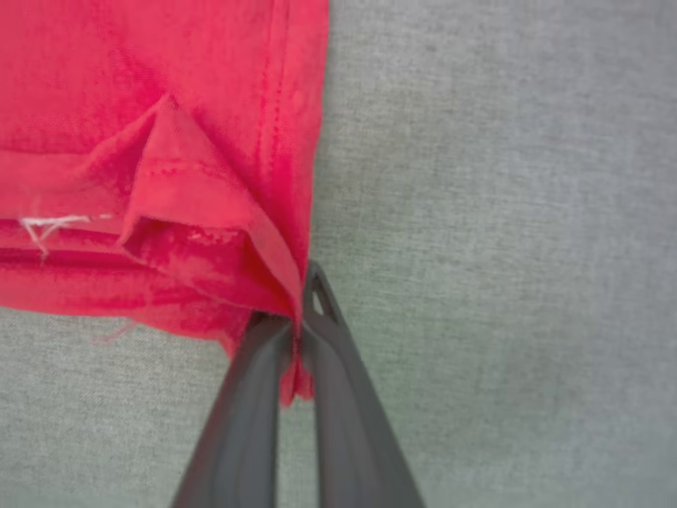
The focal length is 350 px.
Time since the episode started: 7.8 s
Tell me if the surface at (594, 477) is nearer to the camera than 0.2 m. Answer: yes
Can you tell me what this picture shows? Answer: A dark two-fingered gripper is pinching the edge of a reddish-pink piece of fabric lying on a plain grey surface.
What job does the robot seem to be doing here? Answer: Gripping or handling a piece of cloth
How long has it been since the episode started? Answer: It has been 7.8 seconds since the episode started.
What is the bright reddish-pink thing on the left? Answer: It is a piece of reddish-pink fabric with stitched edges and a few loose threads.
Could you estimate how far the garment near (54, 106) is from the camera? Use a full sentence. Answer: The garment near (54, 106) sits 0.103 m from the camera.
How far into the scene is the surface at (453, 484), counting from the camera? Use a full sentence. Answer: From the lens, the surface at (453, 484) is about 0.138 m away.
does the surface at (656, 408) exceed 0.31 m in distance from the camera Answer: no
